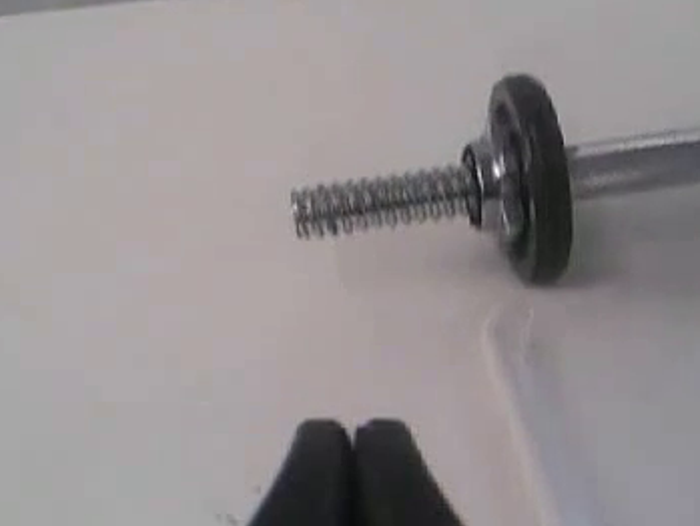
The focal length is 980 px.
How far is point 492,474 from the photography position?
0.381 meters

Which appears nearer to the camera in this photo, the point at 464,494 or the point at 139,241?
the point at 464,494

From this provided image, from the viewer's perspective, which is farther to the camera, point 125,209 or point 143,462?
point 125,209

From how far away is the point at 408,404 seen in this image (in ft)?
1.340

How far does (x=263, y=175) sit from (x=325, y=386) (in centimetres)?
15.6

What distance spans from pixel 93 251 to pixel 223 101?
0.143m

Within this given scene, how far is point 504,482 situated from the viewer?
37.7cm

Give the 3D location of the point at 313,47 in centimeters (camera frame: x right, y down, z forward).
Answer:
(-2.3, -14.0, 63.5)

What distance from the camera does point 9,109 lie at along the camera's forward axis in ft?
2.028

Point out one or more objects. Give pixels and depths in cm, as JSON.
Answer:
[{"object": "bar", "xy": [682, 157], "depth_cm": 42.9}]

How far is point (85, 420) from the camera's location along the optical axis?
16.49 inches

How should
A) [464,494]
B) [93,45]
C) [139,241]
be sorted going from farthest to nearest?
[93,45]
[139,241]
[464,494]

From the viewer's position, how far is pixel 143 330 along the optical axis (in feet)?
1.492

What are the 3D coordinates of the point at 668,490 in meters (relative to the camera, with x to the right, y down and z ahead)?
(0.116, 0.083, 0.366)

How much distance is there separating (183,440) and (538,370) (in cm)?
14.9

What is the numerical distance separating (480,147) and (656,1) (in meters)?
0.277

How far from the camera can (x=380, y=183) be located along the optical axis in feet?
1.406

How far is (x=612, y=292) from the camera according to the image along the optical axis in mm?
441
